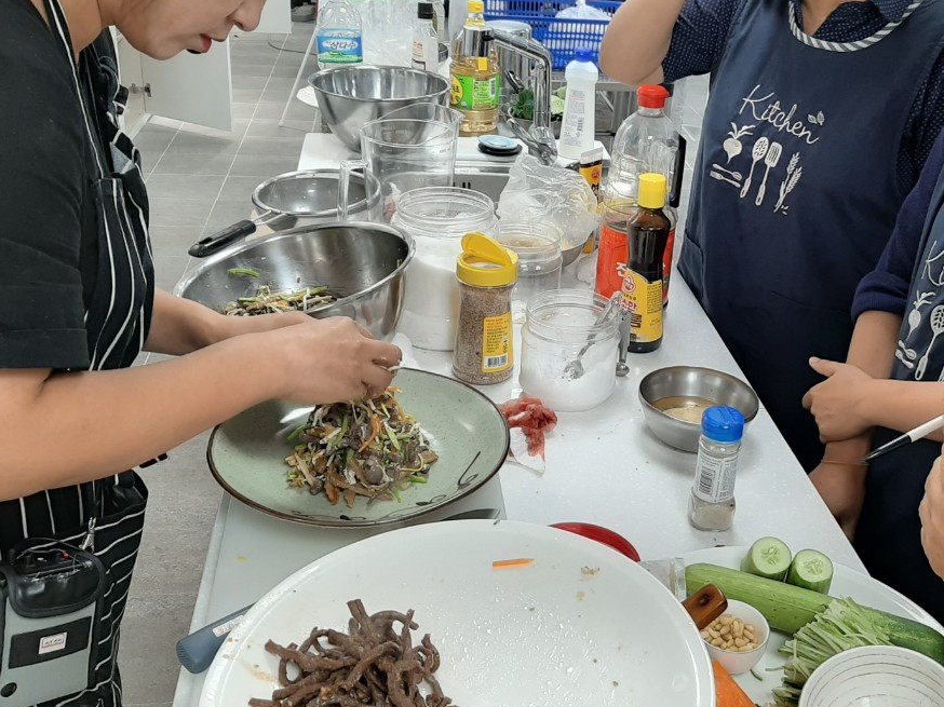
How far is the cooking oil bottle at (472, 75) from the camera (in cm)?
229.7
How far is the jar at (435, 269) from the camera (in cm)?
134.0
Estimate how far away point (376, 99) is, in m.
2.011
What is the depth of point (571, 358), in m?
1.186
